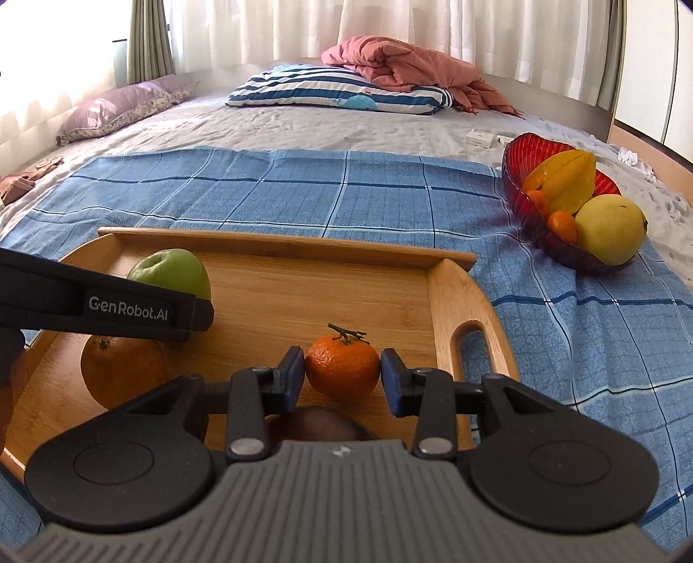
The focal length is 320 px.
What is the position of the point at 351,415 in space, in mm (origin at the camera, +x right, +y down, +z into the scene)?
(5, 78, 168)

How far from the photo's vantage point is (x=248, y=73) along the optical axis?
1316 mm

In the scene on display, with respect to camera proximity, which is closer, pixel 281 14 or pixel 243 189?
pixel 243 189

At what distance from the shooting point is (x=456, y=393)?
8.6 cm

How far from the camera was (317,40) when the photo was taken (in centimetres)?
118.2

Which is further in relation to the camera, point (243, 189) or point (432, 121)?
point (432, 121)

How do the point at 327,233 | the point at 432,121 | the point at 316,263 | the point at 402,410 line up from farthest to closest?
the point at 432,121 → the point at 327,233 → the point at 316,263 → the point at 402,410

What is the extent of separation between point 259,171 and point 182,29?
146.7 cm

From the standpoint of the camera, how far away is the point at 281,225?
325mm

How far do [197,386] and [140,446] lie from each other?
31mm

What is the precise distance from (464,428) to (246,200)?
33.1cm

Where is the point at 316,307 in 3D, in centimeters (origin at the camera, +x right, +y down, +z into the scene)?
(-1.8, 2.3, 23.0)

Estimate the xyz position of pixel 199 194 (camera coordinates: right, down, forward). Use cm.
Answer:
(-18.6, -10.5, 38.2)

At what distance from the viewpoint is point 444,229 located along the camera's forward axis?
32.9 cm

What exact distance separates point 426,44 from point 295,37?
0.61 metres

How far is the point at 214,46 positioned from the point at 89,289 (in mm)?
1695

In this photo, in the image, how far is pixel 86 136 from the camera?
0.84 metres

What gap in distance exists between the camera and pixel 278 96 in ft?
2.91

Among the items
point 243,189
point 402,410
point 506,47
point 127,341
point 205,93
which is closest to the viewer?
point 402,410

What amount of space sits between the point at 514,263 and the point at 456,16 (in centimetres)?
138.2

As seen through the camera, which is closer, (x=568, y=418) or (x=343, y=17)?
(x=568, y=418)

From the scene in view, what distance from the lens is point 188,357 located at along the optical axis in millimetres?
192

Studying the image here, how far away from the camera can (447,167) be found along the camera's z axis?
438 millimetres
